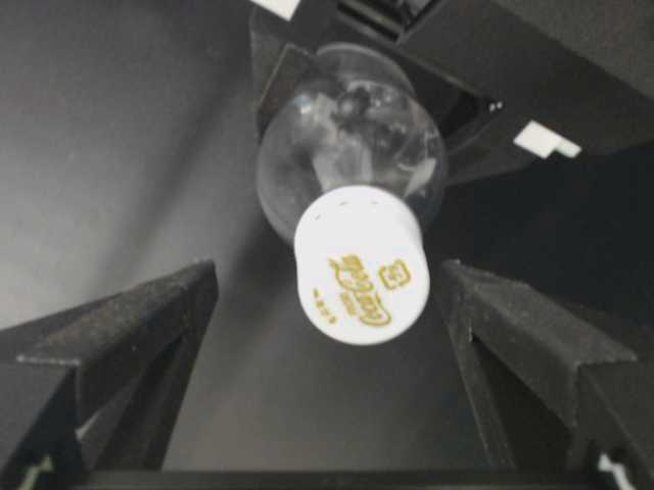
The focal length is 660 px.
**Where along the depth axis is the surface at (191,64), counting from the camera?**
around 31.1 centimetres

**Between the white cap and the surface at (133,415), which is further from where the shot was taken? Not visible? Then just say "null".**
the white cap

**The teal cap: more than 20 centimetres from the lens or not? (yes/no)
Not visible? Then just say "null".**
null

